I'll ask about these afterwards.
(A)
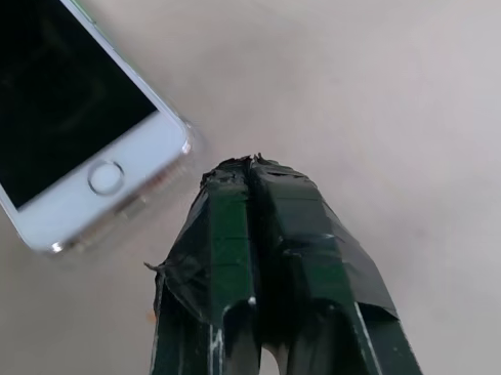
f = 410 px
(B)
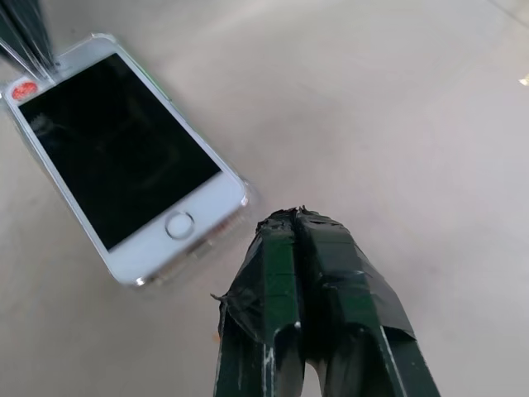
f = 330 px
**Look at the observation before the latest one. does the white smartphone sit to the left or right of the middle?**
left

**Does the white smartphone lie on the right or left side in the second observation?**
left

